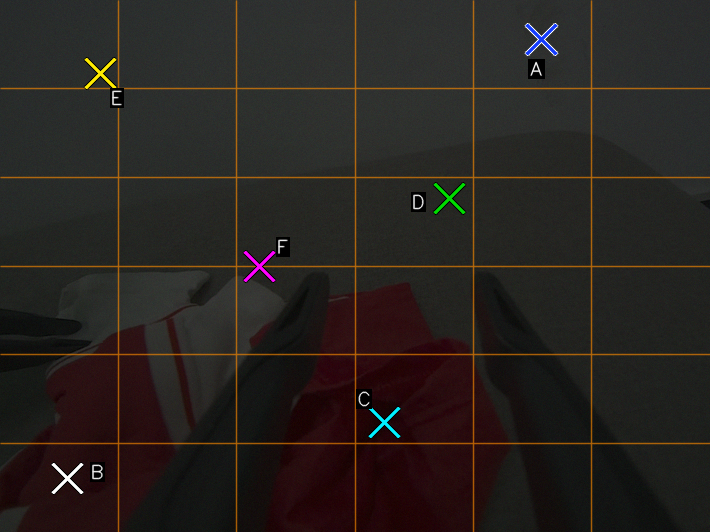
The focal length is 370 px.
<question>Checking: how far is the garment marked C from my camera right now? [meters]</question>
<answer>0.169 m</answer>
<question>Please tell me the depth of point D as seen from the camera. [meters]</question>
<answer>0.339 m</answer>
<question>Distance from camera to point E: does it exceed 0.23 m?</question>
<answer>yes</answer>
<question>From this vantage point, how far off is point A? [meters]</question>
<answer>0.495 m</answer>
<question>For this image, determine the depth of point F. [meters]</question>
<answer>0.312 m</answer>
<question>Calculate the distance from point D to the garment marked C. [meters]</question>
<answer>0.232 m</answer>
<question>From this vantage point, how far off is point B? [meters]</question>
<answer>0.151 m</answer>
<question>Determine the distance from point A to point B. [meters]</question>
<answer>0.667 m</answer>
